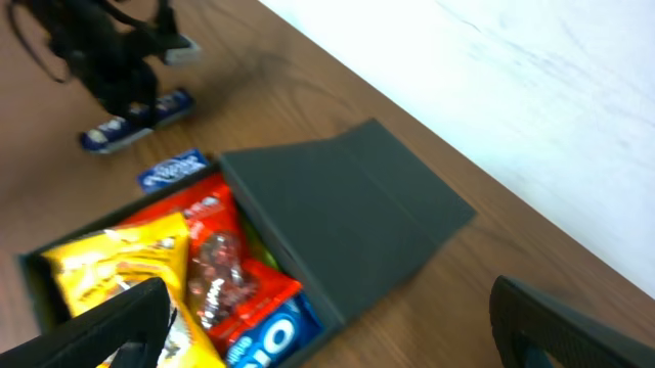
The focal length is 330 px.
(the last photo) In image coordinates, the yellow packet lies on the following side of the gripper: left.
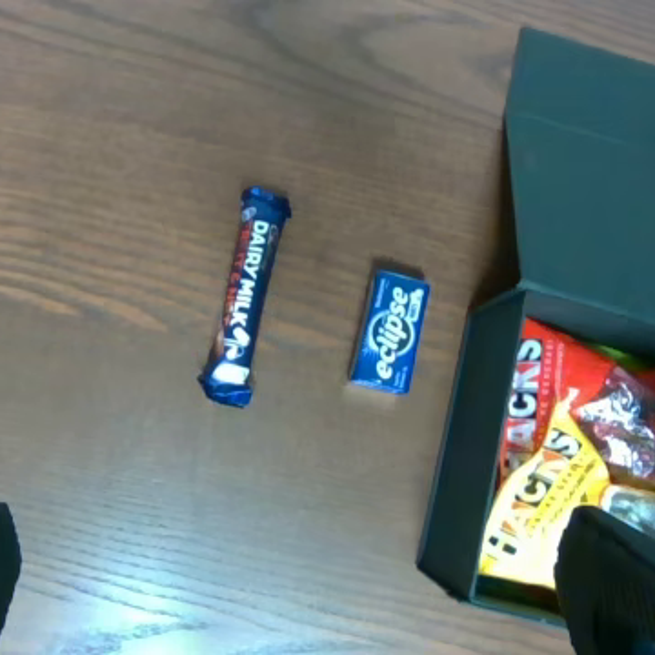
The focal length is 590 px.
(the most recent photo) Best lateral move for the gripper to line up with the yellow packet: right.
